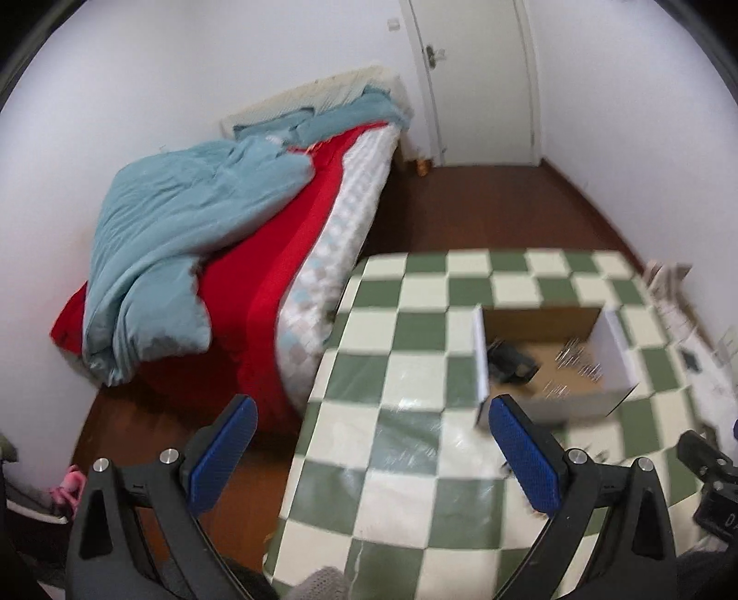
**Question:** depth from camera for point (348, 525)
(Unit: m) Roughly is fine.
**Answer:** 0.23 m

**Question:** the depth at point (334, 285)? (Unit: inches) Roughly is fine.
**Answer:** 21 in

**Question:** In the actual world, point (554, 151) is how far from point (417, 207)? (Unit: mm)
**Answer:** 1214 mm

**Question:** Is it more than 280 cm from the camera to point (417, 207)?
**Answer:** No

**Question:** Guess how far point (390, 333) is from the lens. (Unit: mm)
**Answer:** 399 mm

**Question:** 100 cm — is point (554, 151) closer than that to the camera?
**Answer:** No

